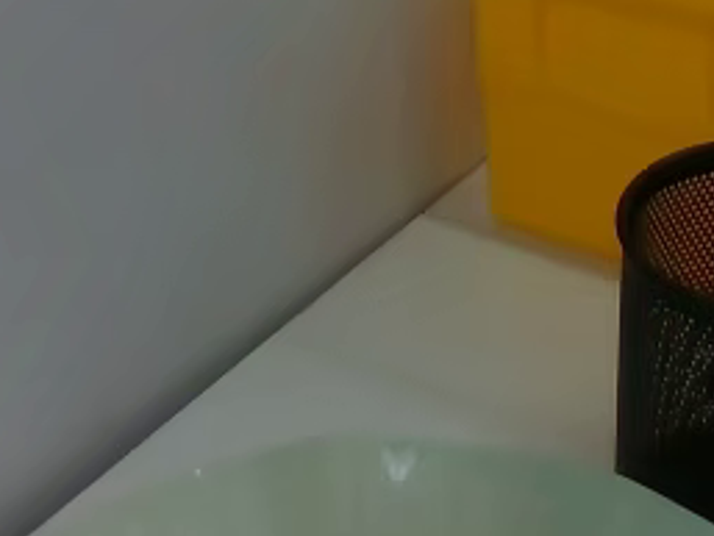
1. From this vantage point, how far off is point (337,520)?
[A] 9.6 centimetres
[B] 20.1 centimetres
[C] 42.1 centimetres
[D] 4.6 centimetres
C
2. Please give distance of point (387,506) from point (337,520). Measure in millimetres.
13 millimetres
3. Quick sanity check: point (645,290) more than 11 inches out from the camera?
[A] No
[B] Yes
B
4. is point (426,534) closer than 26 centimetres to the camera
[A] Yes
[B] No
B
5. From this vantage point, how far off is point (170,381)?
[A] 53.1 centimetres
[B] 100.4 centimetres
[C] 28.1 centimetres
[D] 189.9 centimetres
A
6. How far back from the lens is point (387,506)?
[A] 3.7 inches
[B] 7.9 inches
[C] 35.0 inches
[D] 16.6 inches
D
